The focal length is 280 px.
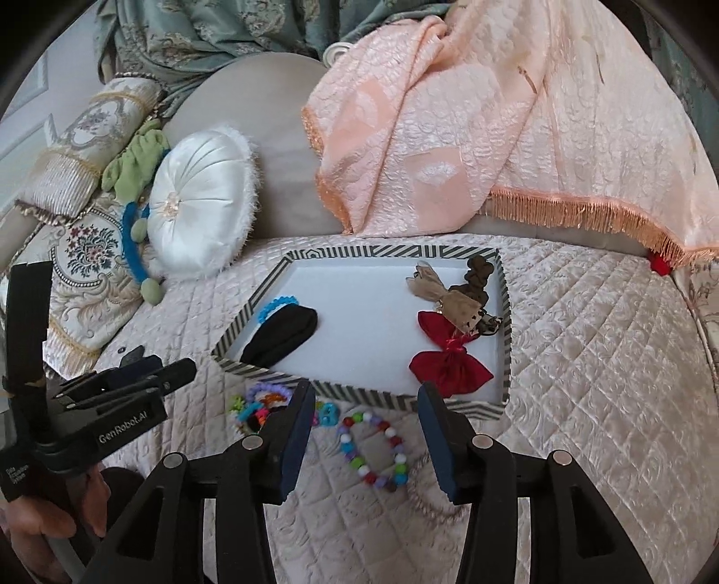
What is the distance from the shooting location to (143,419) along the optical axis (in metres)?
0.101

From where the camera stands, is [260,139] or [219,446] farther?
[260,139]

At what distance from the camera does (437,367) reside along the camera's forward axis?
0.239m

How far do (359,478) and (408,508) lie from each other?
0.162ft

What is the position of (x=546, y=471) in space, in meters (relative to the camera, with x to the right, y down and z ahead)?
(0.055, 0.046, 0.060)

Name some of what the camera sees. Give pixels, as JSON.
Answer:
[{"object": "grey bead strand", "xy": [427, 499]}, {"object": "multicolor bead bracelet", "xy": [375, 444]}]

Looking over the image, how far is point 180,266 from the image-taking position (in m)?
0.528

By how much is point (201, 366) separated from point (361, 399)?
0.840 feet

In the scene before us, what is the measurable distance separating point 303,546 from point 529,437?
0.689ft

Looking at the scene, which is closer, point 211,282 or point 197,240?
point 197,240

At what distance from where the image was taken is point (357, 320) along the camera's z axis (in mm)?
340

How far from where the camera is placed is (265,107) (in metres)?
0.447

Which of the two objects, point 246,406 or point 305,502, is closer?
point 305,502

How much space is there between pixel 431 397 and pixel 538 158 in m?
0.403

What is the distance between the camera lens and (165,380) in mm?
148

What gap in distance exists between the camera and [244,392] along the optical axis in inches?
11.77

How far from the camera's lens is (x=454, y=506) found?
167mm

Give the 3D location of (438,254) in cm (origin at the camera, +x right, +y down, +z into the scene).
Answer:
(10.6, -9.0, 36.6)
